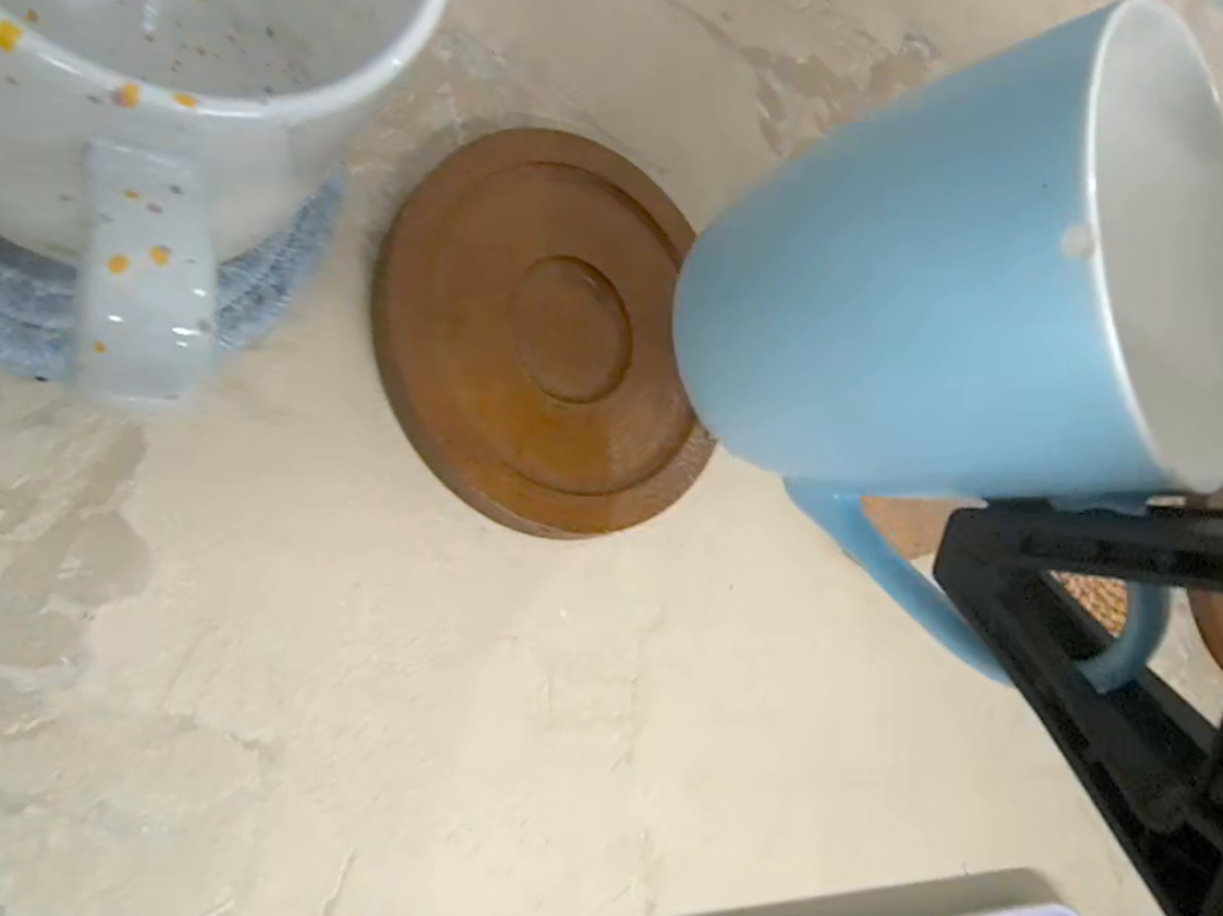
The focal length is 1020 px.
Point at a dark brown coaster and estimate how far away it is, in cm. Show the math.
Pixel: (521, 340)
Endpoints: (522, 129), (554, 537)
Size in pixels = √((554 − 522)² + (537 − 129)²) = 409 px
Real size ≈ 10.7 cm
Distance from the camera = focal length × real size ÷ size in pixels = 1020 × 10.7 ÷ 409 = 26.7 cm
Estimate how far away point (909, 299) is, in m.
0.18
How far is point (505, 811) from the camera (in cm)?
26.5
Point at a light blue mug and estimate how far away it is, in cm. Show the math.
Pixel: (944, 295)
Endpoints: (858, 124), (1178, 492)
Size in pixels = √((1178 − 858)² + (492 − 124)²) = 488 px
Real size ≈ 8.6 cm
Distance from the camera = focal length × real size ÷ size in pixels = 1020 × 8.6 ÷ 488 = 18.0 cm
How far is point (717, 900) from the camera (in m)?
0.30
